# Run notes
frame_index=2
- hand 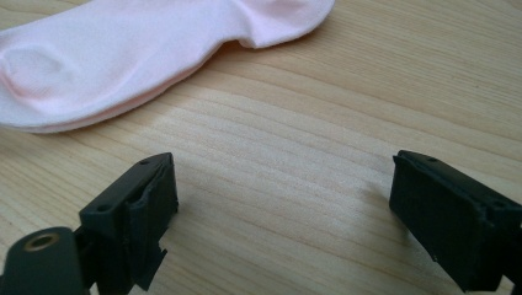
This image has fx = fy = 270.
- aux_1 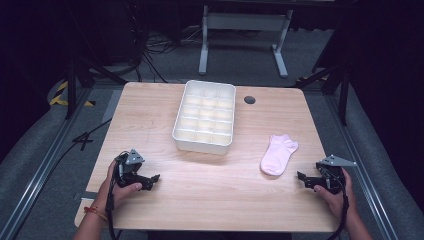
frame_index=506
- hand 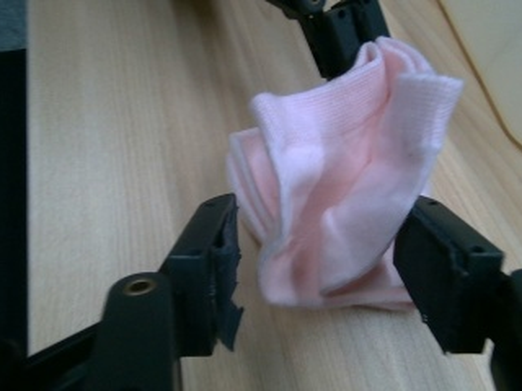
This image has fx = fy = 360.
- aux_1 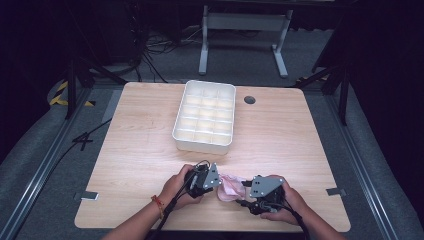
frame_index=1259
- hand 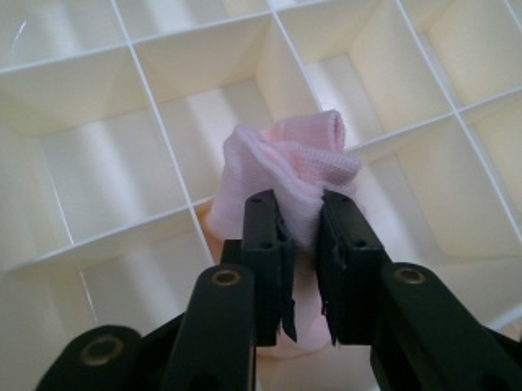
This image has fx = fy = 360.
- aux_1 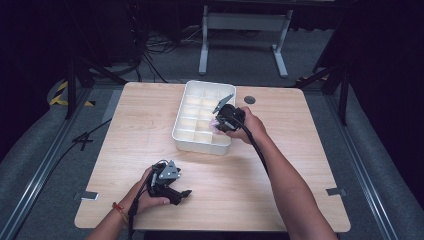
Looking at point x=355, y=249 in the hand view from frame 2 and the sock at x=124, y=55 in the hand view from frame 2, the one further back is the sock at x=124, y=55 in the hand view from frame 2.
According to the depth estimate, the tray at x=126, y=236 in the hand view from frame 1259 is 4.8 inches from the camera.
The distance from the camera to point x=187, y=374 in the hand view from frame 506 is 5.0 inches.
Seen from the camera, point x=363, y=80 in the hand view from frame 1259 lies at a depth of 7.6 inches.
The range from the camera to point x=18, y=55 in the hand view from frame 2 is 5.0 inches.
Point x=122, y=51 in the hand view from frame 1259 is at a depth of 5.0 inches.
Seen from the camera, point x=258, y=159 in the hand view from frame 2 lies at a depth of 4.4 inches.
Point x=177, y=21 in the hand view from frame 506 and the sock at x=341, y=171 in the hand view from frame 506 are 6.1 inches apart.
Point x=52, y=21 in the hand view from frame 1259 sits 6.8 inches from the camera.
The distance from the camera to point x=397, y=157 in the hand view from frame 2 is 3.3 inches.
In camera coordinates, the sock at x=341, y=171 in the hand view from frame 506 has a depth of 3.8 inches.
